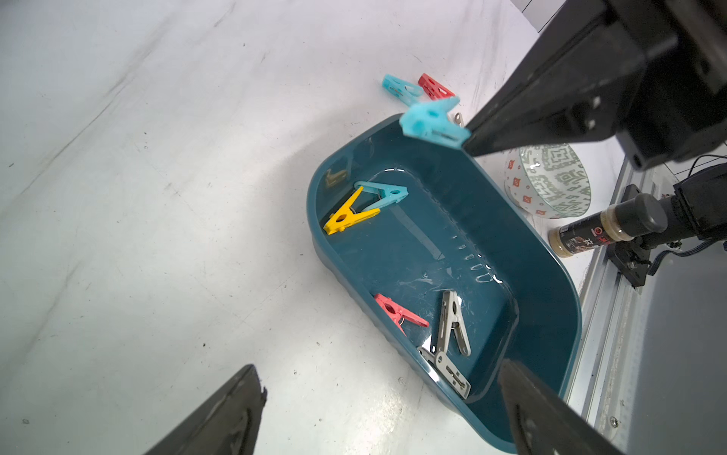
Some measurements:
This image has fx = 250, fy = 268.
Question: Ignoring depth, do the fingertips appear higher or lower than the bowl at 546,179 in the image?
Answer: Lower

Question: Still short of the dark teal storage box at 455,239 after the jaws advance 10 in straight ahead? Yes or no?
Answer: No

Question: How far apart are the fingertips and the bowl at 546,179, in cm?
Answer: 37.9 cm

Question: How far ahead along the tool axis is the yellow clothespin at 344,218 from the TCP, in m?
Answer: 0.148 m

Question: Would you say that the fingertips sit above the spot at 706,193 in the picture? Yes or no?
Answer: No

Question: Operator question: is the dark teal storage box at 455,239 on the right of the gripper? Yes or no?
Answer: Yes

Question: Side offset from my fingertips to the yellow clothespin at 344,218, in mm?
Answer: Left 24 mm

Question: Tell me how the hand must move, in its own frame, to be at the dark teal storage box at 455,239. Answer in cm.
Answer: Right 9.3 cm, down 5.0 cm and forward 18.2 cm

